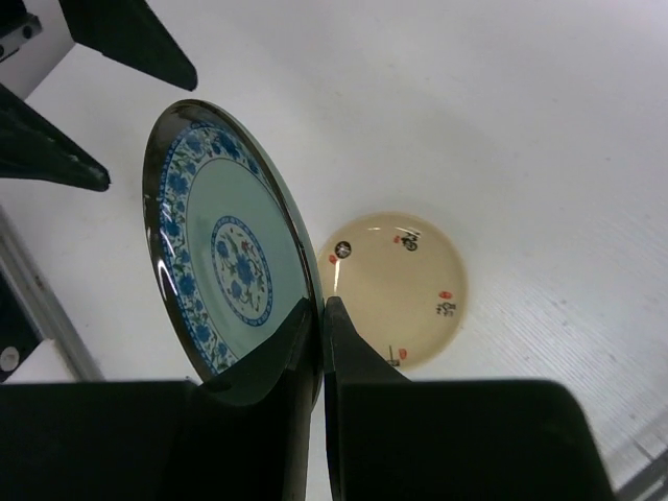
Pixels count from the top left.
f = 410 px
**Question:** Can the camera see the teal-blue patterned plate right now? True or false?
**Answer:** true

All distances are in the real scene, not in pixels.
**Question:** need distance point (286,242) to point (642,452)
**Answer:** 34.2 cm

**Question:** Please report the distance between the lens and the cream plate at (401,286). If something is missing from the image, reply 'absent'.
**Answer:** 39.6 cm

